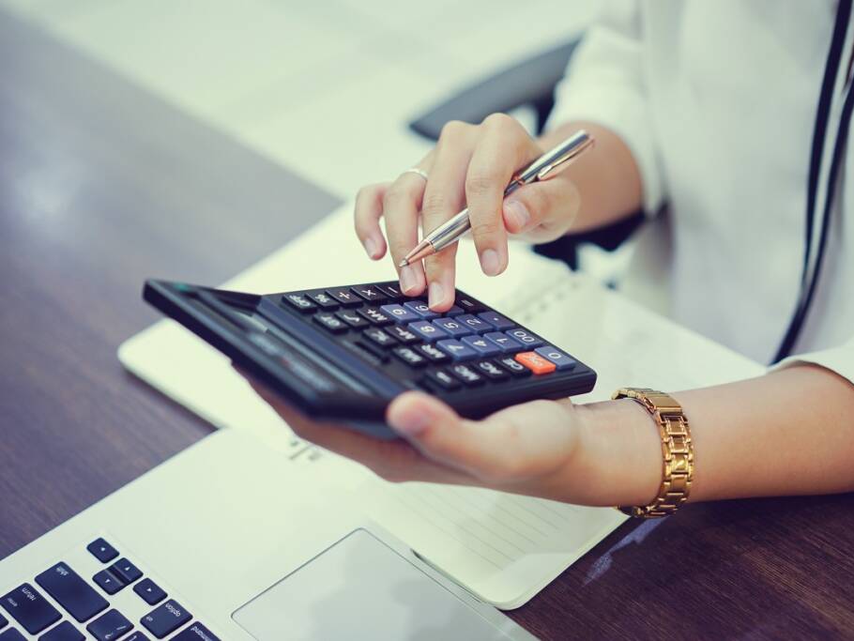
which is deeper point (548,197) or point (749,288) point (749,288)
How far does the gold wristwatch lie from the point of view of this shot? 67.8 centimeters
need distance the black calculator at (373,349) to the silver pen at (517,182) 16.1 centimeters
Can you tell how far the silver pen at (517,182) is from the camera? 75.3 centimeters
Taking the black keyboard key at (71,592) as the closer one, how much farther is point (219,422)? 10.0 centimeters
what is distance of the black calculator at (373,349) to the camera 62.9 centimeters
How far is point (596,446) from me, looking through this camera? 65.2 centimeters
